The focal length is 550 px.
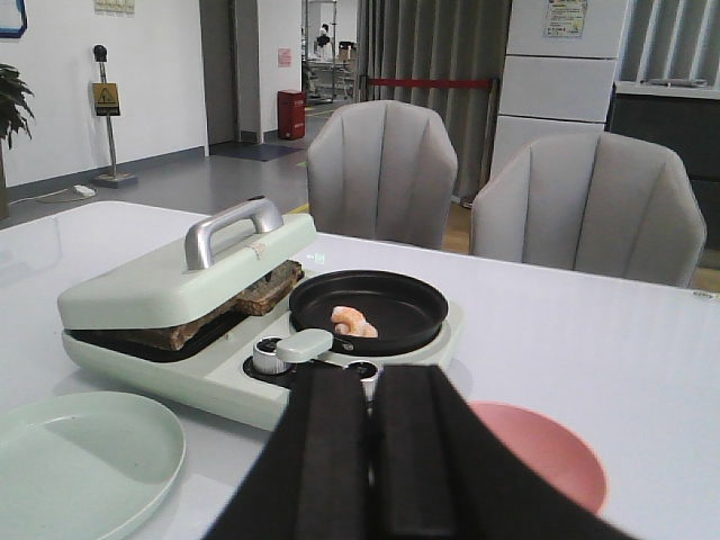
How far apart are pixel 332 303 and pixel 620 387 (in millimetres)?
315

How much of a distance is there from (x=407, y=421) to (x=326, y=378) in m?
0.021

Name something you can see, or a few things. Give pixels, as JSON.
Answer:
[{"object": "post", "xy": [107, 100]}]

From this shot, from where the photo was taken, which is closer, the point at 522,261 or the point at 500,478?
the point at 500,478

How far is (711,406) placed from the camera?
21.95 inches

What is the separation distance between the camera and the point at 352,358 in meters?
0.500

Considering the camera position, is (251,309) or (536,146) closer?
(251,309)

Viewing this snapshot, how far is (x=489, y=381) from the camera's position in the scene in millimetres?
581

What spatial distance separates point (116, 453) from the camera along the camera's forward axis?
0.451 meters

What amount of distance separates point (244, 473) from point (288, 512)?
0.403m

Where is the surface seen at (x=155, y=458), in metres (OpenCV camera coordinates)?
(-0.160, 0.160, 0.444)

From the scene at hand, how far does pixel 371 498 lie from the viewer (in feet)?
0.255

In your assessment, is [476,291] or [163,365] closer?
[163,365]

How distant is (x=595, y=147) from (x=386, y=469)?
1.375 metres

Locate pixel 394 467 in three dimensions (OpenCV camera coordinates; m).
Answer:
(0.005, 0.030, 0.079)

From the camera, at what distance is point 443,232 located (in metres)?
1.783

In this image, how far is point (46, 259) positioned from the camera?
0.855 metres

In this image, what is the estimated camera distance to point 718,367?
24.79 inches
